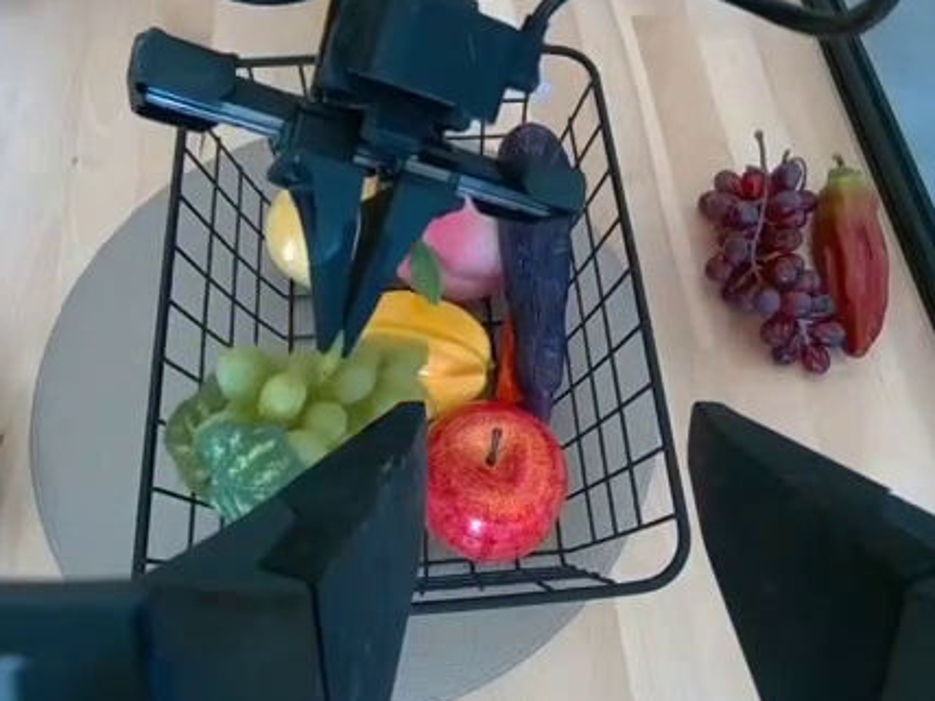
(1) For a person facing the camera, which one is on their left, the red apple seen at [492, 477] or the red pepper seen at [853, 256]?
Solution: The red pepper
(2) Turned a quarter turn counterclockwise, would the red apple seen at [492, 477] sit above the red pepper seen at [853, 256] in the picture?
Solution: No
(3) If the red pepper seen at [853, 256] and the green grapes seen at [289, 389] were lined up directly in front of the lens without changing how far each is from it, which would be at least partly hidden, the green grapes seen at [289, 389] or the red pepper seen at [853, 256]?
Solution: The red pepper
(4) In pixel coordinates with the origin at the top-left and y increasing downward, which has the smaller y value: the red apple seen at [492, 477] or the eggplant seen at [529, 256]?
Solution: The eggplant
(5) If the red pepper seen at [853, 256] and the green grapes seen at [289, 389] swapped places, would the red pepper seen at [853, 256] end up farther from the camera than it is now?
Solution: No
